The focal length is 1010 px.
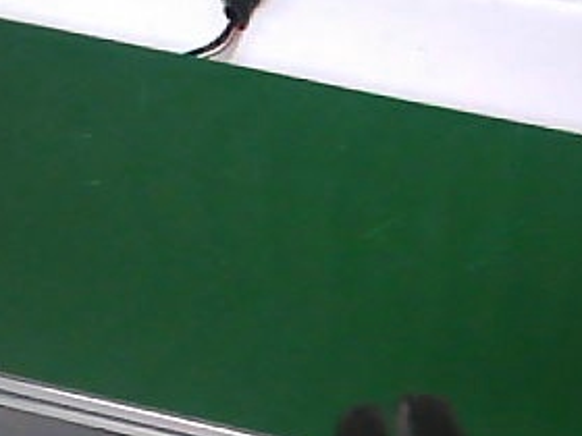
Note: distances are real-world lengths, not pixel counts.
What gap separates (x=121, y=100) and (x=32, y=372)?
0.112m

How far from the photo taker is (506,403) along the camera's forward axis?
0.304 meters

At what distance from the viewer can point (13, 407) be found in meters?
0.332

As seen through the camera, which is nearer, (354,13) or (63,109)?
(63,109)

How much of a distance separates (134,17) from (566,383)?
30.0 cm

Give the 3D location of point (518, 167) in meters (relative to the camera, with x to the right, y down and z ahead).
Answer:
(0.081, -0.018, 0.357)

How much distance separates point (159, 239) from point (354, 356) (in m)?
0.079

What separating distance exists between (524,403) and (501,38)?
242mm

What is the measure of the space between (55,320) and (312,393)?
0.281 feet

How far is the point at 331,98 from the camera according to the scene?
381mm

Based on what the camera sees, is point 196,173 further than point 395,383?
Yes

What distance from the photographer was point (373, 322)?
32.4 centimetres

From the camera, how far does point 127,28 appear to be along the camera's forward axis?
508mm

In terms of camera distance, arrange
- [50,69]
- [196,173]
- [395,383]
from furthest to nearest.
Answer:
[50,69]
[196,173]
[395,383]

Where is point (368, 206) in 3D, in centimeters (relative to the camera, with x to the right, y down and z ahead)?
(2.7, -0.4, 35.1)

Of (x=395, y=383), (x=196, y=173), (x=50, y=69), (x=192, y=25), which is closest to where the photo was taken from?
(x=395, y=383)

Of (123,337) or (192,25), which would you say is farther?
(192,25)

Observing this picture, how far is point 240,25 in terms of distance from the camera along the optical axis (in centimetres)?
50.2

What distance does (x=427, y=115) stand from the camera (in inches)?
14.69

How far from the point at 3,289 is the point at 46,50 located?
106 mm

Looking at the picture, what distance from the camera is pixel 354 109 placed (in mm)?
377

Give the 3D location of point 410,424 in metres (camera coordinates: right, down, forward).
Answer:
(0.012, 0.022, 0.106)

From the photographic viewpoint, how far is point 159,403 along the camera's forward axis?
31.3cm
